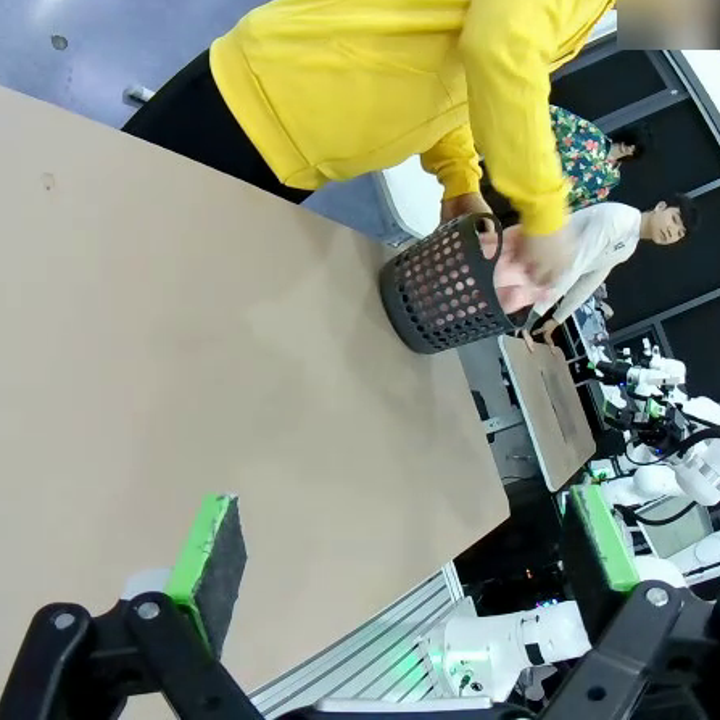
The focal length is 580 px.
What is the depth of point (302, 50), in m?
0.71
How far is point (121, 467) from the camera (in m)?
0.44
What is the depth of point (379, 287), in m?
1.03
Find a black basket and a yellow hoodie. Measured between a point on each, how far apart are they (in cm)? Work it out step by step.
Black basket: at (442, 302), depth ≈ 96.8 cm
Yellow hoodie: at (424, 50), depth ≈ 72.5 cm
Offset across the image ≈ 32.9 cm
Depth offset = 96.8 - 72.5 = 24.3 cm
Total distance = sqrt(offset across the image^2 + depth offset^2) = sqrt(32.9^2 + 24.3^2) = 40.9 cm
